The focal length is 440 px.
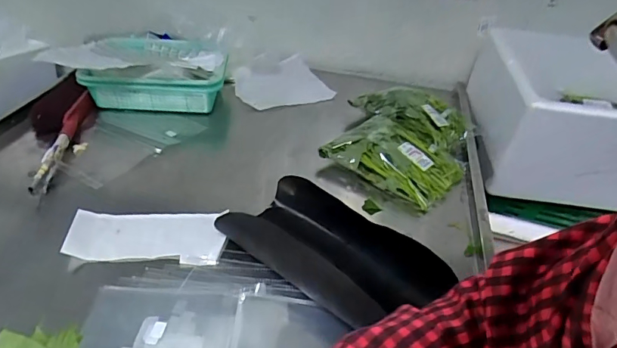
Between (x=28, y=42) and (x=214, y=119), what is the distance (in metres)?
1.180

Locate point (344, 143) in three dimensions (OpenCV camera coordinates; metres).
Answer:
(0.092, -0.079, 1.136)

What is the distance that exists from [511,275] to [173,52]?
4.860ft

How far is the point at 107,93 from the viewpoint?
1291 mm

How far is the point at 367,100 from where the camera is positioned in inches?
57.41

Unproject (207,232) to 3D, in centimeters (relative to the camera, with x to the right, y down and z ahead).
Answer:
(-19.6, 11.4, 85.7)

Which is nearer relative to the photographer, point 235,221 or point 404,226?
point 235,221

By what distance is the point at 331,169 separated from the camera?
3.784 ft

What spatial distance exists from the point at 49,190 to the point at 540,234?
1280 millimetres

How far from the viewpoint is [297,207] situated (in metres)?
0.879

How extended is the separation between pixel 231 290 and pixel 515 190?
2.811ft

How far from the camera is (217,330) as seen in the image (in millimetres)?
679

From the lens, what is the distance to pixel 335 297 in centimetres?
66.3

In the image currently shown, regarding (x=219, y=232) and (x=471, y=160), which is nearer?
(x=219, y=232)

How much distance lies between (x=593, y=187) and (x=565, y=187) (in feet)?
0.287

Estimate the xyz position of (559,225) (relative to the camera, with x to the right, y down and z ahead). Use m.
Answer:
(0.732, 0.149, 1.290)

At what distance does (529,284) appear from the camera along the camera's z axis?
1.228ft

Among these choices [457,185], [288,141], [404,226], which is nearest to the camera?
[404,226]

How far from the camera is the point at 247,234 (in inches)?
29.70

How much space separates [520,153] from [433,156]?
0.242 metres

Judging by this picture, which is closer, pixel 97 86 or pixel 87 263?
pixel 87 263

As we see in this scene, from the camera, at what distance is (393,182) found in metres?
1.045

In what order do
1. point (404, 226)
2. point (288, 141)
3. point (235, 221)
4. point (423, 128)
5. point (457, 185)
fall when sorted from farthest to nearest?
point (288, 141)
point (423, 128)
point (457, 185)
point (404, 226)
point (235, 221)
